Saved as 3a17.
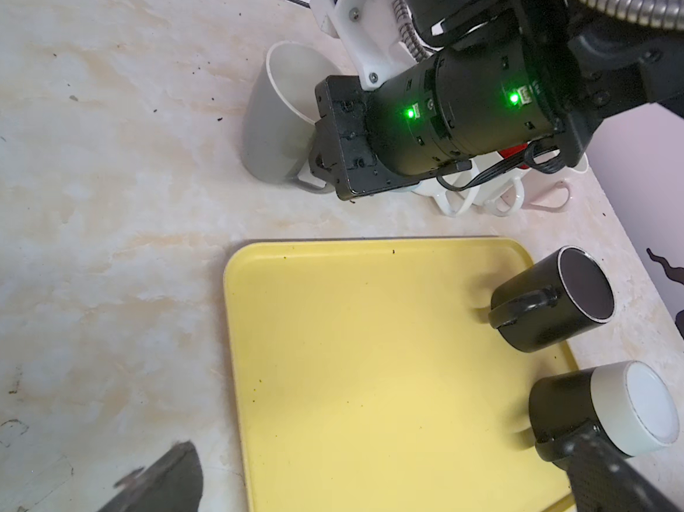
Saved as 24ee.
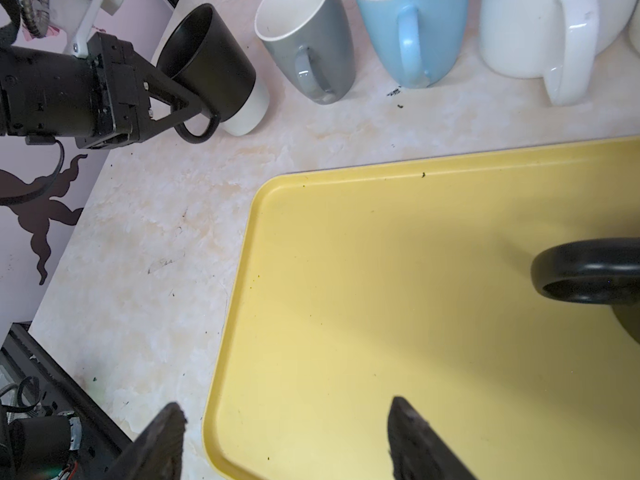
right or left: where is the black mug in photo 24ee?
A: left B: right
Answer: A
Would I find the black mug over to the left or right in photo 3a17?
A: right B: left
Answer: A
